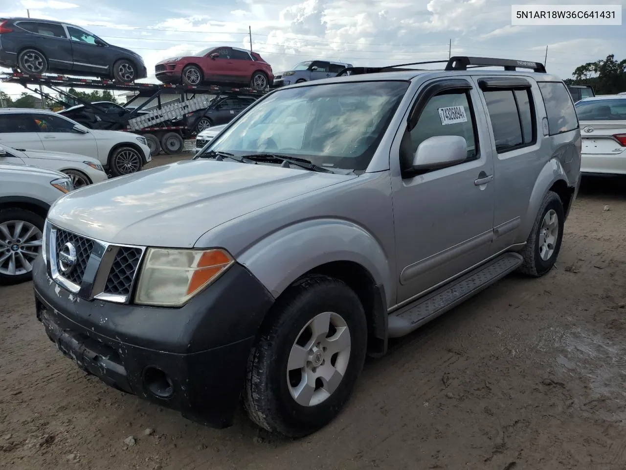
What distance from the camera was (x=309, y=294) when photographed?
223 centimetres

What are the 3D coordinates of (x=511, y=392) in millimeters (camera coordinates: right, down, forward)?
(1190, 944, 2811)

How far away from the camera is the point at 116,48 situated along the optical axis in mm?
15719

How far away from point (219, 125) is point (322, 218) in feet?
48.7

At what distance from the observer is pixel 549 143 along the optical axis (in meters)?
4.31

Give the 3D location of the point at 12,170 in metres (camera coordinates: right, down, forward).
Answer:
(-3.13, -0.68, 4.89)

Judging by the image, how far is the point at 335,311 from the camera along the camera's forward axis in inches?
94.3

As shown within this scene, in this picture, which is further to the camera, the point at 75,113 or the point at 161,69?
the point at 161,69

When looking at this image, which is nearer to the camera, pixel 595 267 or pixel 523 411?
pixel 523 411

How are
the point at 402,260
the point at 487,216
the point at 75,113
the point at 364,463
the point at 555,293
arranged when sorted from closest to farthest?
1. the point at 364,463
2. the point at 402,260
3. the point at 487,216
4. the point at 555,293
5. the point at 75,113

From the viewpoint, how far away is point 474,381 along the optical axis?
2934mm

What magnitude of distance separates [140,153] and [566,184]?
386 inches

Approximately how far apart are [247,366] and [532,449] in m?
1.48

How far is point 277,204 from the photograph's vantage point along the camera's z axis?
7.32 feet

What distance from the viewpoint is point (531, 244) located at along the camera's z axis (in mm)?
4348

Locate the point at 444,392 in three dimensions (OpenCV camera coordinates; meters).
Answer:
(0.79, 0.95, 2.83)

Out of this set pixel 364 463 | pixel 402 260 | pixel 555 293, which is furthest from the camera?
pixel 555 293

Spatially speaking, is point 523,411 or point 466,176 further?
point 466,176

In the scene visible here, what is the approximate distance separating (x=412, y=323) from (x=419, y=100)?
1403mm

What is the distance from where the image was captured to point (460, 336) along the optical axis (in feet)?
11.6

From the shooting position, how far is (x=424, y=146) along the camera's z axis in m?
2.73

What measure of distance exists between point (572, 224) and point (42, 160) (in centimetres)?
808

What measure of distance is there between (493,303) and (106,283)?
3.24 metres
